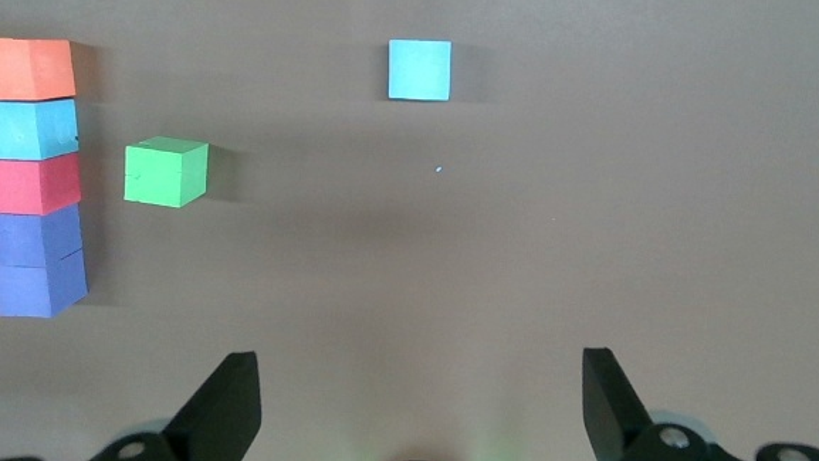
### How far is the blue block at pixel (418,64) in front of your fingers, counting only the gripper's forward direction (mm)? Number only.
402

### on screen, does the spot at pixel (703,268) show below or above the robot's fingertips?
above

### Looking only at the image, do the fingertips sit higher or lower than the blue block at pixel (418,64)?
lower

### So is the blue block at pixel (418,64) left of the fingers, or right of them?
left

